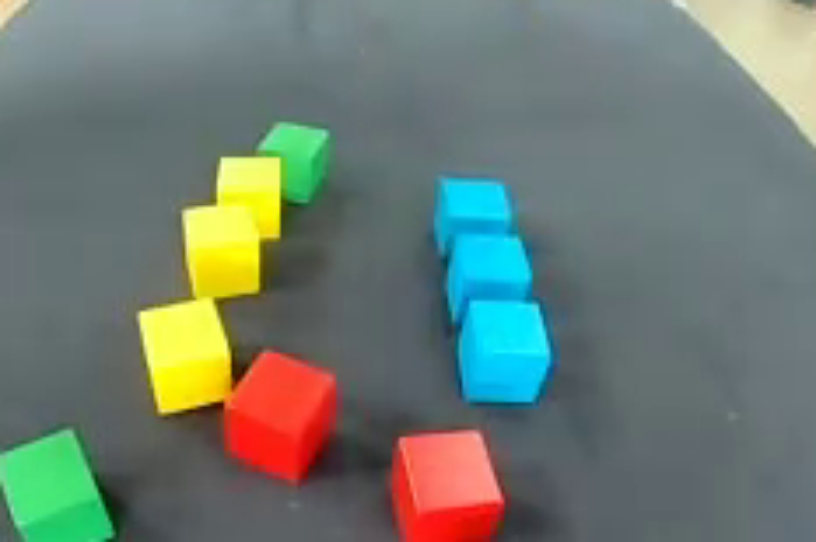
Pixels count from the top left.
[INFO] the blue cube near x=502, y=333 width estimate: 36 millimeters
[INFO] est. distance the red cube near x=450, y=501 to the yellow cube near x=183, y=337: 115 millimeters
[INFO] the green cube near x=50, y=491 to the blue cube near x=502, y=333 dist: 177 millimeters
